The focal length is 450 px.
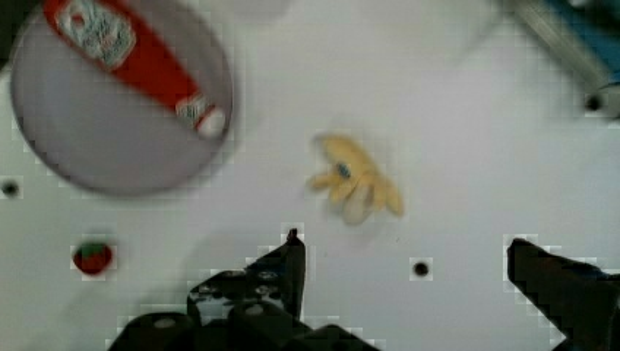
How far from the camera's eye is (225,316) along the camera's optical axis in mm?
104

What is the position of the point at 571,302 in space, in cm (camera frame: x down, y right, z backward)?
(3.9, 7.5, -13.3)

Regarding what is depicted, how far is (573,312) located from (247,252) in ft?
1.298

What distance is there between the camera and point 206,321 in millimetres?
103

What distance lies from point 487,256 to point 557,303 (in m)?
0.378

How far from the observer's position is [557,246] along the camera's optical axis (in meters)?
0.491

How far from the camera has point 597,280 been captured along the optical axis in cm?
12.5

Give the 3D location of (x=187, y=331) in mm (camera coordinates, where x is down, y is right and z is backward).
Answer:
(34, -27, -95)

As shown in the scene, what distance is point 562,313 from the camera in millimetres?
137

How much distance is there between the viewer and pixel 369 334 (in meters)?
0.487

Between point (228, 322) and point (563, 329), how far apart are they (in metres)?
0.101

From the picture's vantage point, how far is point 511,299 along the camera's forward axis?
49.4 centimetres

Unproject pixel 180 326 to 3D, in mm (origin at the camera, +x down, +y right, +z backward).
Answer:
(33, -29, -95)

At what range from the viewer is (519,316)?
0.492 meters

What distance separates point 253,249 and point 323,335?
41.8 centimetres

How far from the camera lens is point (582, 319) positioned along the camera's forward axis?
0.416 feet
